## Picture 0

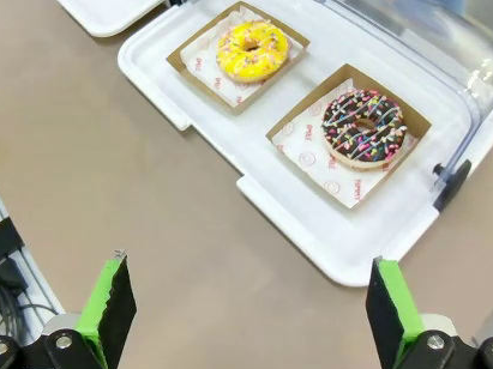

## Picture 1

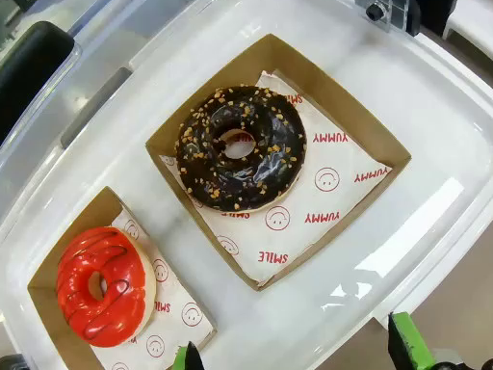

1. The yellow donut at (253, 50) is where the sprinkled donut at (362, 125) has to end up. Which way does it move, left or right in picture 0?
left
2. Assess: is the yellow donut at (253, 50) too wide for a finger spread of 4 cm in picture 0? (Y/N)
Y.
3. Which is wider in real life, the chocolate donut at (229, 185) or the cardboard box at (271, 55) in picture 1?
cardboard box
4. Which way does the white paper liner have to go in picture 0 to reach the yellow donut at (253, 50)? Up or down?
up
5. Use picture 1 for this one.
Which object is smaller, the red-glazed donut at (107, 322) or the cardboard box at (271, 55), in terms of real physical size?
red-glazed donut
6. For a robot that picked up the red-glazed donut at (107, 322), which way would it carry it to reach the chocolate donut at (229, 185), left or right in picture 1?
right
